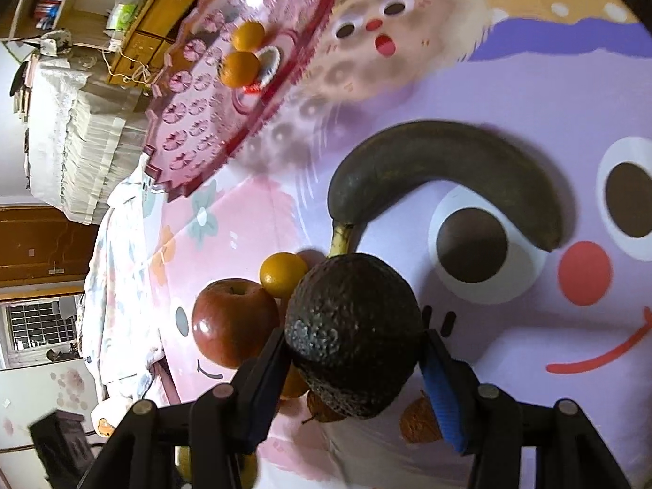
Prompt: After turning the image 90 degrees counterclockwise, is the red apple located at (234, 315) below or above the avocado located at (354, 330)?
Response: below

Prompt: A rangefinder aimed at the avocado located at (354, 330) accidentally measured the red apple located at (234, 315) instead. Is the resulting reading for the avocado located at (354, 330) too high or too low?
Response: too high

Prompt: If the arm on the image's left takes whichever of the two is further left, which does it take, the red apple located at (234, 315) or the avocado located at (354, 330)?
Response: the red apple

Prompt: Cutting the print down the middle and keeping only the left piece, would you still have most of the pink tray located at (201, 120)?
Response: yes

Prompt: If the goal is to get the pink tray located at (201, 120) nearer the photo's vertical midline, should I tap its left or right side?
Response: left

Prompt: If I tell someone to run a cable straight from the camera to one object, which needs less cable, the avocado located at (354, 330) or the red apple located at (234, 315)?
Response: the avocado

